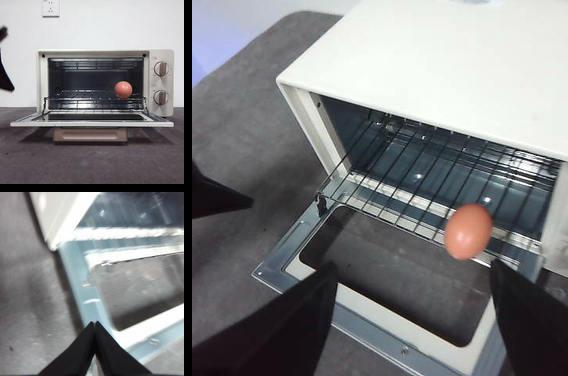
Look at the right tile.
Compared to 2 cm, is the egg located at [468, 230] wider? Yes.
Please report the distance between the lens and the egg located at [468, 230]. 35 cm.
